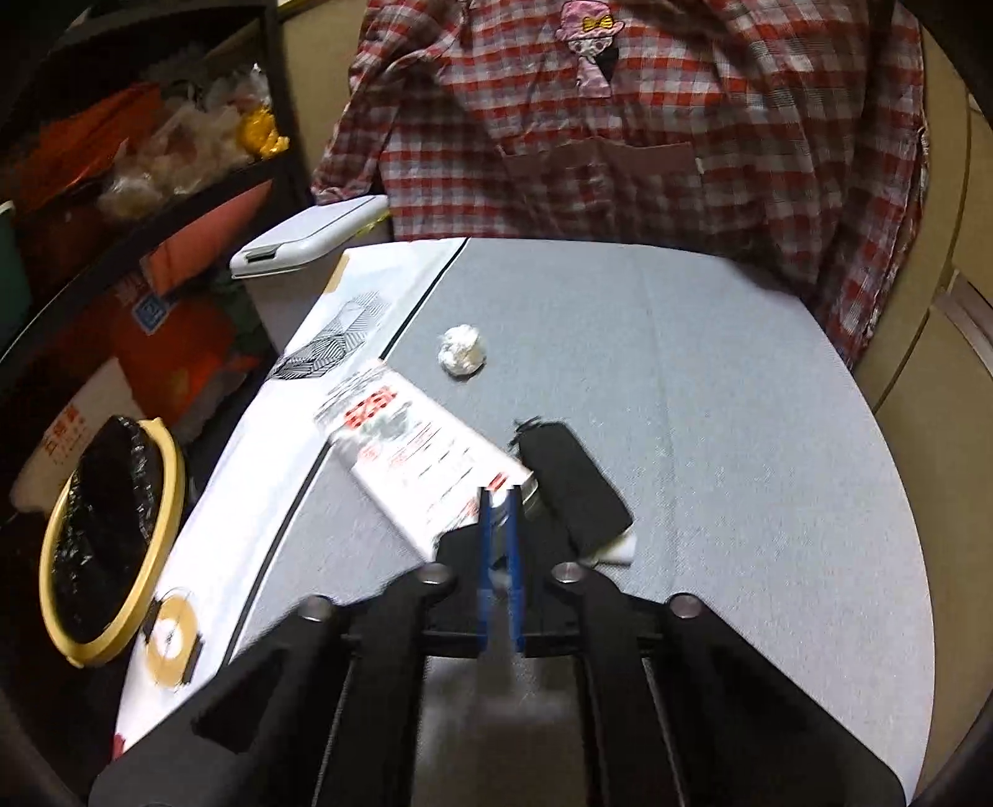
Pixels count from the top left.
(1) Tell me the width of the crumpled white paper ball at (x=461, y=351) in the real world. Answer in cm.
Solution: Maybe 3.1 centimetres.
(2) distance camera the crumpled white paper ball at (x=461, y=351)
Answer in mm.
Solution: 235 millimetres.
